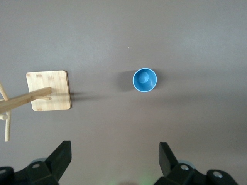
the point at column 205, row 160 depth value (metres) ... 0.66
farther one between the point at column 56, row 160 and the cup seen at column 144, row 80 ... cup seen at column 144, row 80
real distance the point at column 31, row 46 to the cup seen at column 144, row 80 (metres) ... 0.46
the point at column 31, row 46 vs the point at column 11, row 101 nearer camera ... point at column 11, row 101
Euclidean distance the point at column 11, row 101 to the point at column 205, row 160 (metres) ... 0.77
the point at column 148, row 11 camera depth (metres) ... 0.54
